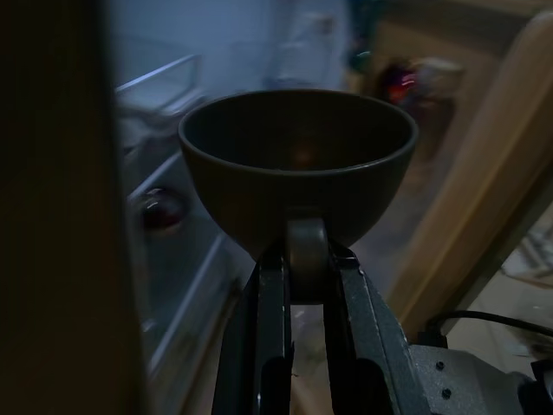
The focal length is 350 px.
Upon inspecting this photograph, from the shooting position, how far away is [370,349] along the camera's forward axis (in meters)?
0.07

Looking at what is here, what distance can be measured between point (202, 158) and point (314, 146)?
0.264ft

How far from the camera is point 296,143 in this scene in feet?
0.60

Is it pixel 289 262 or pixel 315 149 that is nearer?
pixel 289 262

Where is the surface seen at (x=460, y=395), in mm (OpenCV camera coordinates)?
(120, 123, 224)

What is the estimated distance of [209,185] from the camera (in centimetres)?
11.8

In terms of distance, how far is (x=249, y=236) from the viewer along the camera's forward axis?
0.398 ft

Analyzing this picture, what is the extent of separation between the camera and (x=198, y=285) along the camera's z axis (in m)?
0.64

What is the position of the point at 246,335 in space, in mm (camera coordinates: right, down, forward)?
(-6, 27, 72)

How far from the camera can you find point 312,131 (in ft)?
0.58

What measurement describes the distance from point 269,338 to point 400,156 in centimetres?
7.2

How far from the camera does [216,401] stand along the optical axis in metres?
0.06

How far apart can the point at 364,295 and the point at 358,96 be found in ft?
0.37

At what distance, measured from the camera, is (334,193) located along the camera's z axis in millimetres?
106

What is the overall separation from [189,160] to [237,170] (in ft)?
0.09

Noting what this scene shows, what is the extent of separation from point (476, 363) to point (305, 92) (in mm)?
221

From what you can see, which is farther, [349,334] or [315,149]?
[315,149]

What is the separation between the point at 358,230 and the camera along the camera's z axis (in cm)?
12.1

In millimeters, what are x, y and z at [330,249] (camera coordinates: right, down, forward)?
(15, 12, 96)
